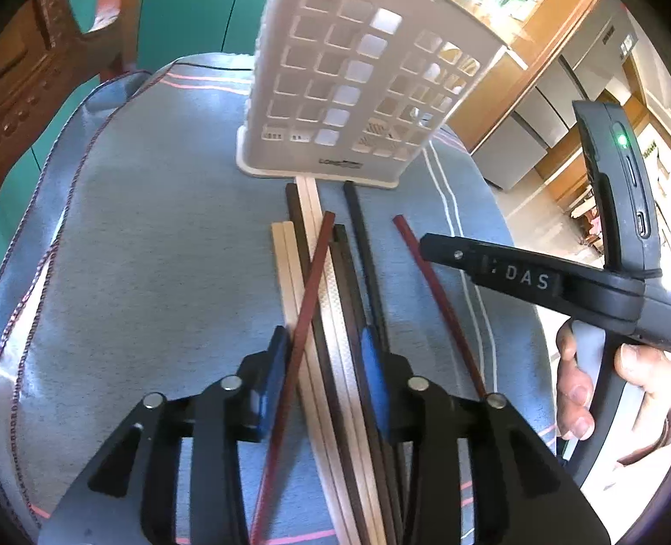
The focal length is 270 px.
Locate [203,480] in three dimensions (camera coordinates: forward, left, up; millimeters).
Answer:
(40, 28, -47)

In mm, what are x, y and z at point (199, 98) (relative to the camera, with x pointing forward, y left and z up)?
(173, 117, 152)

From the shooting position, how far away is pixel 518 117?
102.2 cm

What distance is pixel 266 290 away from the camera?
5.37 inches

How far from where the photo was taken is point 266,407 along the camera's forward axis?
0.071 metres

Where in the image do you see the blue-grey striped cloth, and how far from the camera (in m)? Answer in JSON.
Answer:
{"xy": [141, 248], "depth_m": 0.113}

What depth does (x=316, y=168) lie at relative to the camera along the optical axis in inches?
7.21

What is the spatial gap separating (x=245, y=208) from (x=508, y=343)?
8.75 inches

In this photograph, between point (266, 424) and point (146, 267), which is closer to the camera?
point (266, 424)

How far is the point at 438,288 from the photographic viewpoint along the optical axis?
18.1 cm

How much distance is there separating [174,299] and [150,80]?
0.713ft

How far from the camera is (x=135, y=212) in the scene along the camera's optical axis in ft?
0.385

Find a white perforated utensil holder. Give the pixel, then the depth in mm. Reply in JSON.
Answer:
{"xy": [336, 97], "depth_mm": 131}

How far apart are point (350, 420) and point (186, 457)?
82 millimetres

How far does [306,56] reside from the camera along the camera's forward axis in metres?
0.102

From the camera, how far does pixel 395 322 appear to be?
0.513 feet

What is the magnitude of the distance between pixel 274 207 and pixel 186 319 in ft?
0.290

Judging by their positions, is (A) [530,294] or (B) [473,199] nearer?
(A) [530,294]

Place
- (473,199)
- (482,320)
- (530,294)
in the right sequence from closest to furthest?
(530,294)
(482,320)
(473,199)
